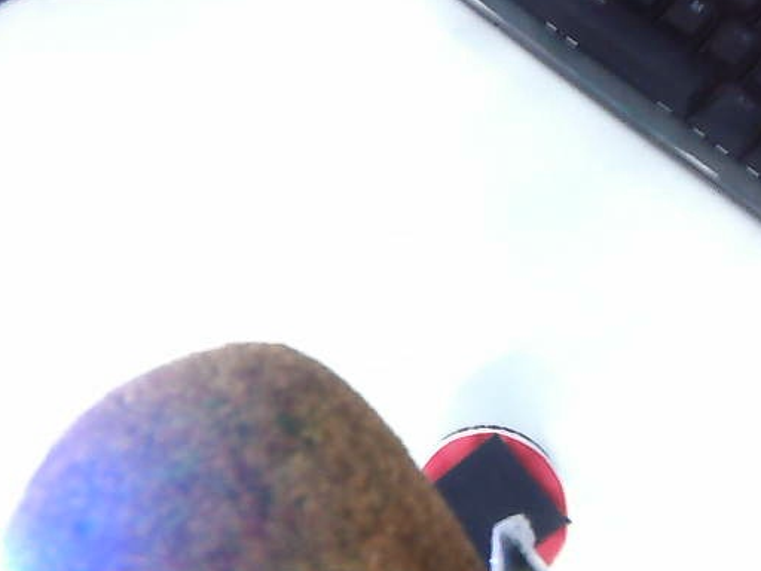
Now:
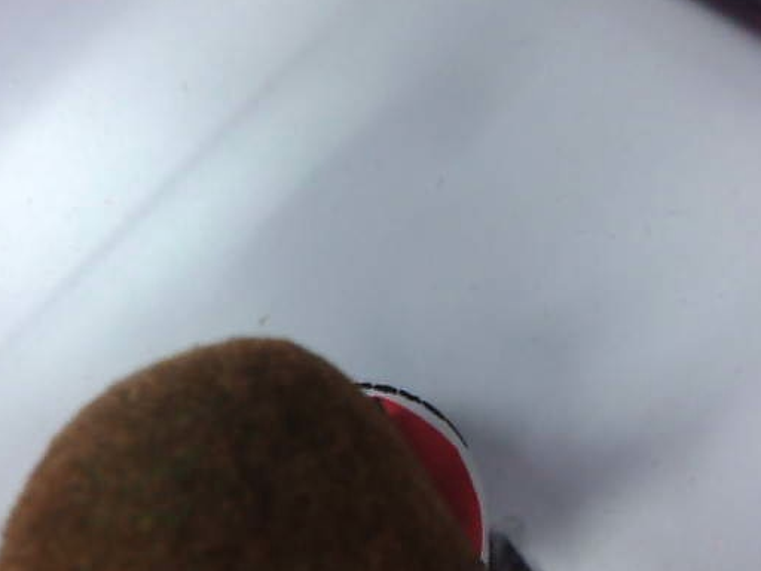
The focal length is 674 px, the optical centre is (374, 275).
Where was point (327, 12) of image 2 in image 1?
[483, 181]
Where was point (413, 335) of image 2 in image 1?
[523, 403]
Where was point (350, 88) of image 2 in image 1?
[494, 233]
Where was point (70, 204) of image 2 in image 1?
[302, 289]
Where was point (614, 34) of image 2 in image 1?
[677, 218]
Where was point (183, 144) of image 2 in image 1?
[379, 258]
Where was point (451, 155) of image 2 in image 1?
[558, 285]
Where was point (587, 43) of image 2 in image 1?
[658, 222]
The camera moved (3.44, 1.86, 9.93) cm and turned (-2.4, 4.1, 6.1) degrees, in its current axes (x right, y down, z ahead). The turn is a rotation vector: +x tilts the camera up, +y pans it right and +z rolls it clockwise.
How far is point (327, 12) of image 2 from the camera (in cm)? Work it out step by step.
Same point in image 1: (483, 181)
Lens distortion: small
With the camera's turn undone = (483, 181) rotated by (2.4, -4.1, -6.1) degrees = (423, 144)
Disparity in y = 144 − 12 = 132 px
Pixels from centre = 144 − 275 = -131 px
Depth = (focal length × move down − pixels from centre × move ahead) / disparity = (674 × 1.86 − (-131) × 9.93) / 132 = (1253.64 − (-1300.83)) / 132 = 2554.47 / 132 = 19.4 cm
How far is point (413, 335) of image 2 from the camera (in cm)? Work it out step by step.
Same point in image 1: (523, 403)
Lens distortion: small
With the camera's turn undone = (523, 403) rotated by (2.4, -4.1, -6.1) degrees = (483, 359)
Disparity in x = 483 − 413 = 70 px
Pixels from centre = 483 − 374 = 109 px
Depth = (focal length × move right − pixels from centre × move ahead) / disparity = (674 × 3.44 − 109 × 9.93) / 70 = (2318.56 − 1082.37) / 70 = 1236.19 / 70 = 17.7 cm
